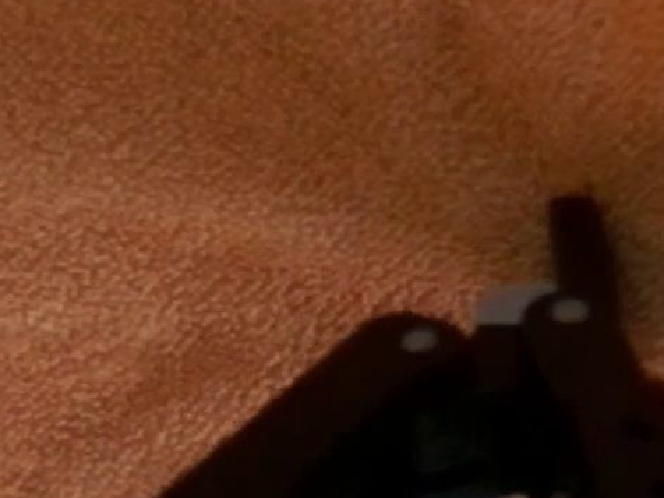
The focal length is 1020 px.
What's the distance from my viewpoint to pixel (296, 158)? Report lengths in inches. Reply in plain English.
Relative to the camera, pixel (296, 158) sits at a depth of 6.6 inches.
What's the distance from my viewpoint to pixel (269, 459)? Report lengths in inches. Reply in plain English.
Relative to the camera, pixel (269, 459) sits at a depth of 4.1 inches.
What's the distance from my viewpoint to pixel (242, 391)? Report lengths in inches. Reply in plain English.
Relative to the camera, pixel (242, 391) sits at a depth of 7.1 inches.
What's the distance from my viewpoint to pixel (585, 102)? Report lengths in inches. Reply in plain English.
Relative to the camera, pixel (585, 102) sits at a depth of 6.1 inches.
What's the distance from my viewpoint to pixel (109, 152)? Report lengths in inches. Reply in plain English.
Relative to the camera, pixel (109, 152) sits at a depth of 6.8 inches.
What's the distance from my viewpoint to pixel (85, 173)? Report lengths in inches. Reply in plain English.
Relative to the camera, pixel (85, 173) sits at a depth of 6.8 inches.
